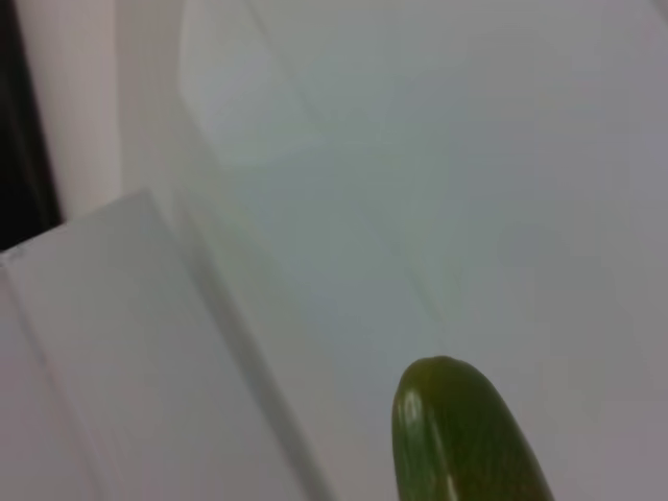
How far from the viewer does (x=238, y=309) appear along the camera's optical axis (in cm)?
112.1

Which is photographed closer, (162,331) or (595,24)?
(595,24)

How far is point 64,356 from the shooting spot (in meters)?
1.113

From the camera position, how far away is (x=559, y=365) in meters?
0.499

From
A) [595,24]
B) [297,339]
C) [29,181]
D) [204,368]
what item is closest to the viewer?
[595,24]

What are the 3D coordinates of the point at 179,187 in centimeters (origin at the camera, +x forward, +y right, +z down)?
(112.2, -28.7, -11.6)

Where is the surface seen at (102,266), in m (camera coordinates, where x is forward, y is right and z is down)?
(1.166, -0.436, 0.026)

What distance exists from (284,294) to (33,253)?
53.7 centimetres

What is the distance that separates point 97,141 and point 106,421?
2.341 ft

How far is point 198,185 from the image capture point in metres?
1.029

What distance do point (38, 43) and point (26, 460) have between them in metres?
1.109

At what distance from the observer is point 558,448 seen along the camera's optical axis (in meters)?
0.544

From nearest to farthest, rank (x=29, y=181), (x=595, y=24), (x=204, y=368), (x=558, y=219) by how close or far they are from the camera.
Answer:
(x=595, y=24)
(x=558, y=219)
(x=204, y=368)
(x=29, y=181)

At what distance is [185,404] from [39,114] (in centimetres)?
134.5

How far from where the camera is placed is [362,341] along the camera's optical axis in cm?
76.7

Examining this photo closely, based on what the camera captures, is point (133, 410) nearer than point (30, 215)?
Yes

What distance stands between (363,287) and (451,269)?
0.165m

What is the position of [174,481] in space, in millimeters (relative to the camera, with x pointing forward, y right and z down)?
(1085, -283, 390)

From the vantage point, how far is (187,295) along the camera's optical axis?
3.851 ft

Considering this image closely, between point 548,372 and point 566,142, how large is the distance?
19.9cm

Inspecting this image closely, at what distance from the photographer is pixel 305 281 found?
83.1 centimetres

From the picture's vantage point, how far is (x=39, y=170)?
250.9cm

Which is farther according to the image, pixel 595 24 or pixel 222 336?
pixel 222 336
